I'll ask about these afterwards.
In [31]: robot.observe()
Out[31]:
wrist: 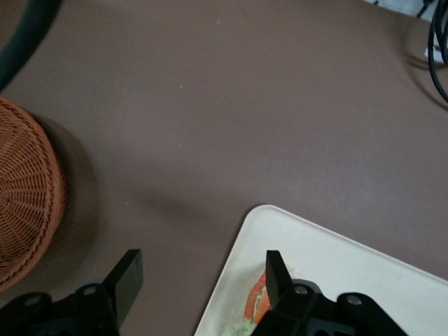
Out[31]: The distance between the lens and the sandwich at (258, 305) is 314 mm.
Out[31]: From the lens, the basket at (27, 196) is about 410 mm away.
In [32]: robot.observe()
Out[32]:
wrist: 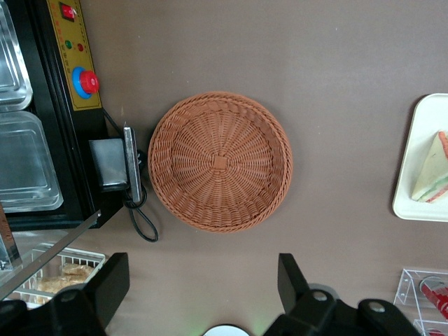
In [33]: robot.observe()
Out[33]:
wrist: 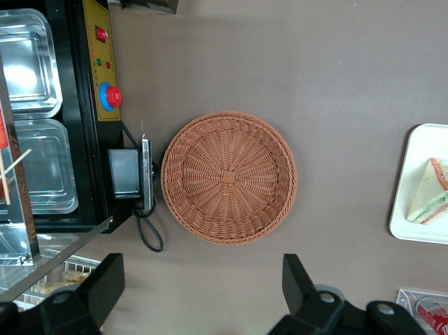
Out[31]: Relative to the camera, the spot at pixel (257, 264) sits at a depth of 393 mm.
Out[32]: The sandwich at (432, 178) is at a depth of 519 mm.
